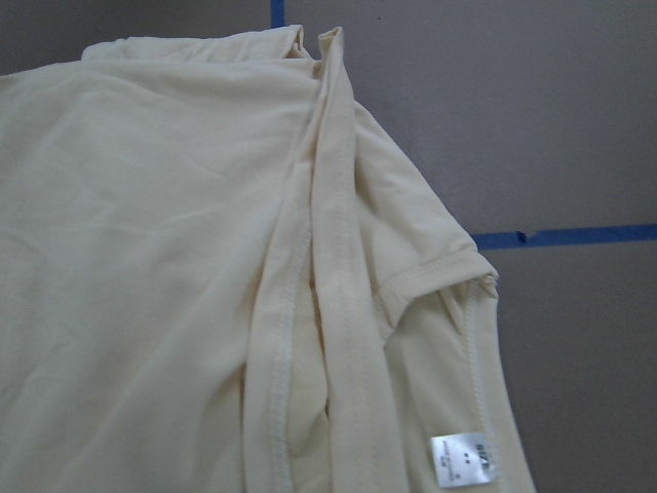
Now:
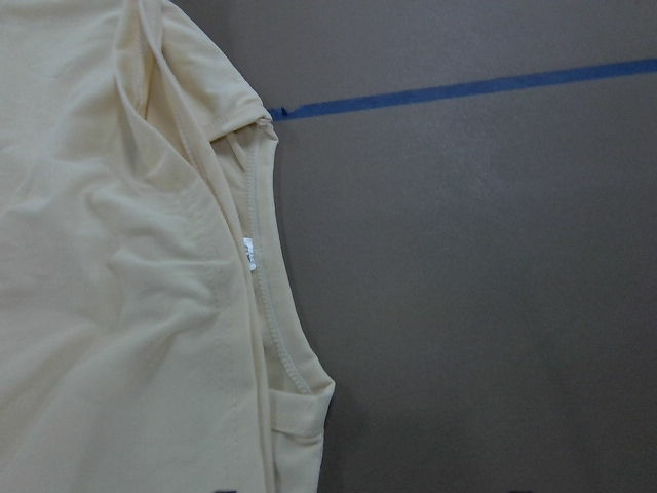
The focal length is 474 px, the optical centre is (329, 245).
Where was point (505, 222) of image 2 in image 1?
out of view
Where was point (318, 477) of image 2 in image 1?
out of view
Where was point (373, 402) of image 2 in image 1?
out of view
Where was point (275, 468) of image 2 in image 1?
out of view
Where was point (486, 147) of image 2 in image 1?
out of view
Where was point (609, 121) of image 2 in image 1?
out of view
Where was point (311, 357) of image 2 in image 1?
out of view
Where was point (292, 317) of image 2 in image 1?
out of view
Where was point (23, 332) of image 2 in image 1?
out of view
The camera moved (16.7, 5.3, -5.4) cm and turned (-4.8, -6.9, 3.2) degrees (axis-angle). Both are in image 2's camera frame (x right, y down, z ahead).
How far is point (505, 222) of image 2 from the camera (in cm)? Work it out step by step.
Same point in image 1: out of view, so can't triangulate
Estimated depth ≈ 25.9 cm
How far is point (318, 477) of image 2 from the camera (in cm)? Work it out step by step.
Same point in image 1: out of view, so can't triangulate
Estimated depth ≈ 21.9 cm
